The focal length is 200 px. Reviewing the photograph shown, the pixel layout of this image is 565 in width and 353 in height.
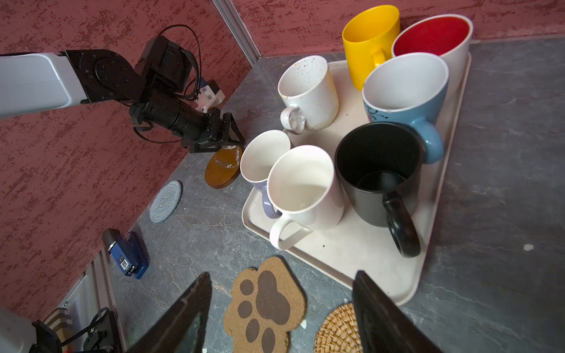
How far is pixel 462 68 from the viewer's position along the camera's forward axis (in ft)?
0.851

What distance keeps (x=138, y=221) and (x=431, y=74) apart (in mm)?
676

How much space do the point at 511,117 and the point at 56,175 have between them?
2.727 ft

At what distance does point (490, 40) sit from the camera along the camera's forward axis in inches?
12.51

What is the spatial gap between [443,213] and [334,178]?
144 mm

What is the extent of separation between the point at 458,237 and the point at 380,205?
0.334 feet

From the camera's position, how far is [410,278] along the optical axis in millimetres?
215

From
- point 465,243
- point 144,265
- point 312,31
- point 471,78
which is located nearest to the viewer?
point 465,243

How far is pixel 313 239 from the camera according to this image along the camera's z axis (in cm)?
28.7

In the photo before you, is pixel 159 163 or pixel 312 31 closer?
pixel 312 31

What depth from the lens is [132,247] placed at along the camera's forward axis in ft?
1.511

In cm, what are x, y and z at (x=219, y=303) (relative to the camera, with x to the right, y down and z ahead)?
(-9.4, 19.5, 31.2)

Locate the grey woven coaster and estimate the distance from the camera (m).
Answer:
(165,201), 0.508 m

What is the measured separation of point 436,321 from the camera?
0.636 ft

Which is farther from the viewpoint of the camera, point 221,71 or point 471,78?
point 221,71

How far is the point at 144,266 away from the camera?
0.429m

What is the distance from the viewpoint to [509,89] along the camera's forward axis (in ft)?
0.859

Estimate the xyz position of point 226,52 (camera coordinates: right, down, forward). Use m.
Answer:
(-0.172, -0.367, 0.652)
